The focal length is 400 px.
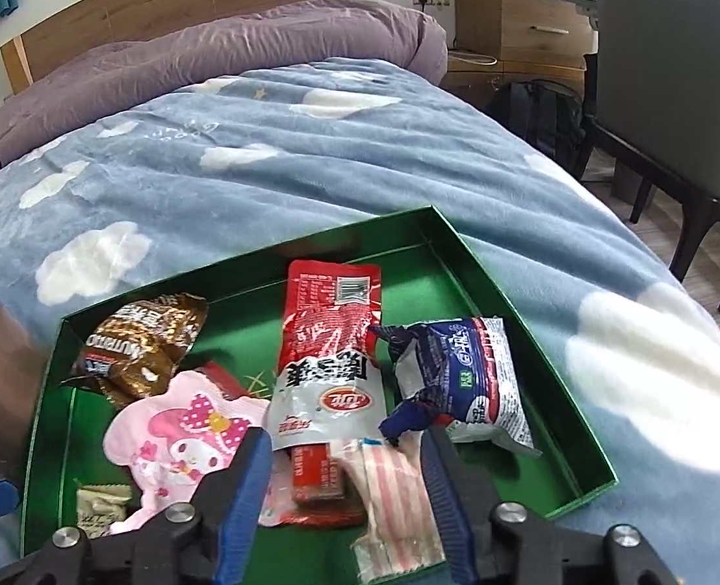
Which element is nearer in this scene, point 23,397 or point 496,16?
point 23,397

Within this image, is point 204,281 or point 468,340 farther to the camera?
point 204,281

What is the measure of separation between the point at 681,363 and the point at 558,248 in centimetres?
12.9

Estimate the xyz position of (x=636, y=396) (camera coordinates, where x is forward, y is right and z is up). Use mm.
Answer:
(187, 162, -56)

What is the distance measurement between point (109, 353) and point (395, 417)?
0.540 feet

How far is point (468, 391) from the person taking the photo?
170 mm

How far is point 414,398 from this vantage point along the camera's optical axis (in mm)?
178

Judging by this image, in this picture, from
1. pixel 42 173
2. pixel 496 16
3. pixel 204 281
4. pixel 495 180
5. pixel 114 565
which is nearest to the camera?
pixel 114 565

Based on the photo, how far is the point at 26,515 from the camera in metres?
0.136

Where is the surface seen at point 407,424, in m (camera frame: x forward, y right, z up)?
(0.177, 0.022, -0.061)

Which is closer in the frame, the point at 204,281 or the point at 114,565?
the point at 114,565

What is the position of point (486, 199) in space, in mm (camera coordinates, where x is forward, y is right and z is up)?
(329, 109, 82)

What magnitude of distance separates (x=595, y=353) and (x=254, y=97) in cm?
73.2

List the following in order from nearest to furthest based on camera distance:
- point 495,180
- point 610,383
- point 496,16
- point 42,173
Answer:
point 610,383, point 495,180, point 42,173, point 496,16

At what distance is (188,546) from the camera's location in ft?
0.209

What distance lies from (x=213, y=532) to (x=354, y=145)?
0.437 m

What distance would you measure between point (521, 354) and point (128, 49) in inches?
59.70

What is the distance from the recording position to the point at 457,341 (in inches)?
7.28

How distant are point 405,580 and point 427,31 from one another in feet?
4.109

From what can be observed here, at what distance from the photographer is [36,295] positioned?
31.2 centimetres

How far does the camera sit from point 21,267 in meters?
0.359

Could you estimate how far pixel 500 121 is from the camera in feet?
4.246

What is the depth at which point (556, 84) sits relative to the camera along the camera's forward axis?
4.077 feet
